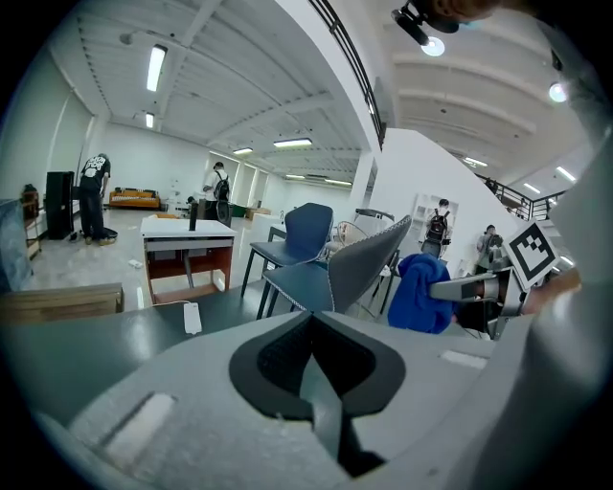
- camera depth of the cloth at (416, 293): 0.19 m
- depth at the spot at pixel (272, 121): 2.63 m
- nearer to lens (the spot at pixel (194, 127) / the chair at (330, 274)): the chair at (330, 274)
